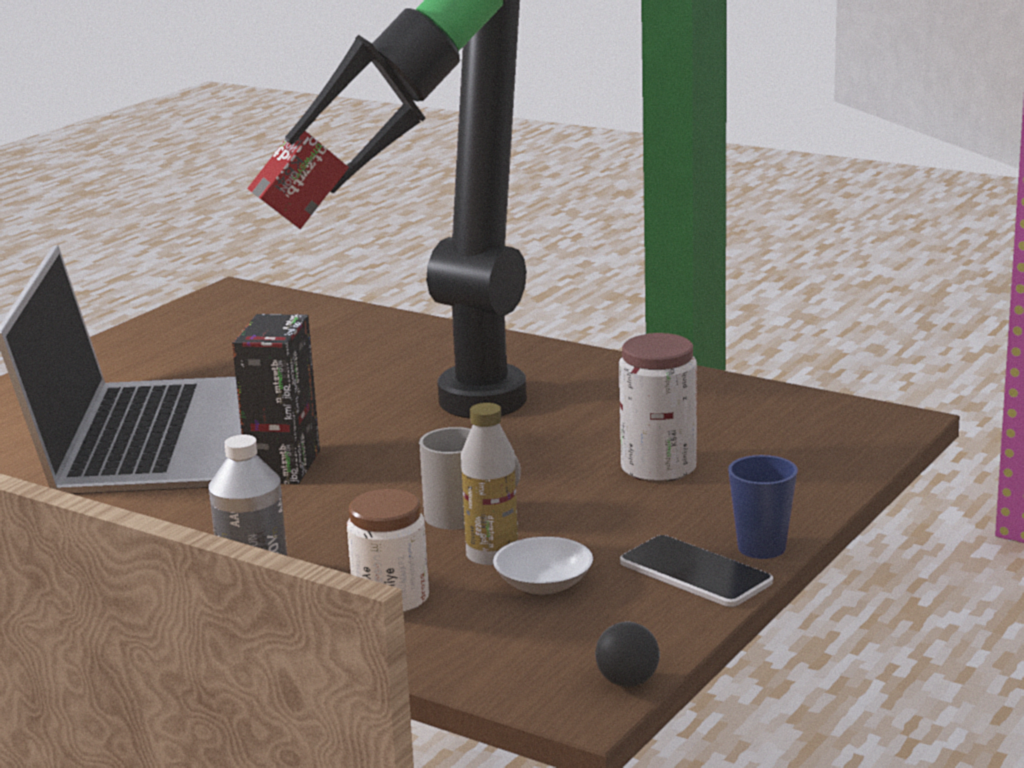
the point at <11, 423> → the jar at <658, 407> length (m) = 0.81
est. distance the point at <102, 361> to the cup at <762, 503> (m) = 1.01
the bottle at <488, 486> camera distance (m) = 1.82
